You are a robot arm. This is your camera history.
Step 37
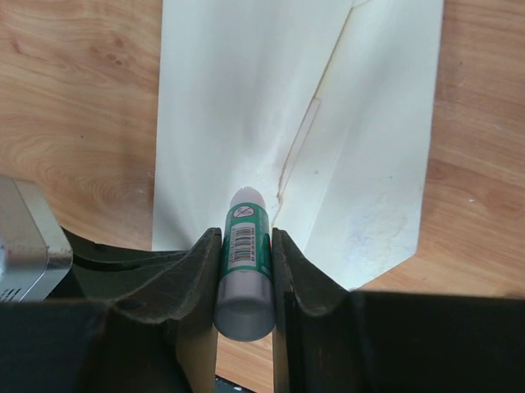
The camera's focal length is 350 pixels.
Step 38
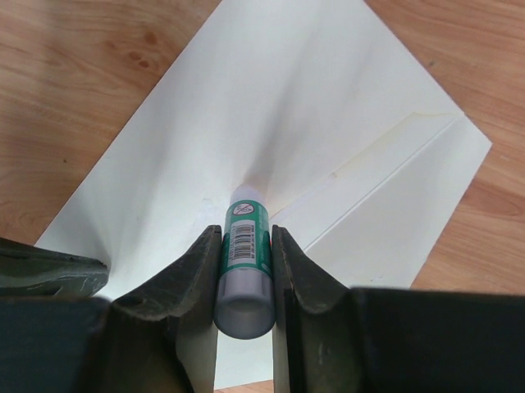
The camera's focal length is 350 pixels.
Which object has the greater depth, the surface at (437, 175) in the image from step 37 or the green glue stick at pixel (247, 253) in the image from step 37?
the surface at (437, 175) in the image from step 37
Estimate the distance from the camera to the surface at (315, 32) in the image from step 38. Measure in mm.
about 151mm
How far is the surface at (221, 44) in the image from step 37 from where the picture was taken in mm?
about 183mm
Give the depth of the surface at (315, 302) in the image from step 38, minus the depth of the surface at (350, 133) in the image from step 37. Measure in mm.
-116mm
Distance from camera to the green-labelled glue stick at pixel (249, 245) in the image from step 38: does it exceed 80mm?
yes
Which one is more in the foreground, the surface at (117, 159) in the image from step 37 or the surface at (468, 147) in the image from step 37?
the surface at (468, 147) in the image from step 37
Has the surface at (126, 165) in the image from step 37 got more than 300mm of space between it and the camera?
no
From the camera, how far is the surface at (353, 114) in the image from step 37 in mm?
about 184mm
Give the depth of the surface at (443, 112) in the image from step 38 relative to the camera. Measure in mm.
about 161mm
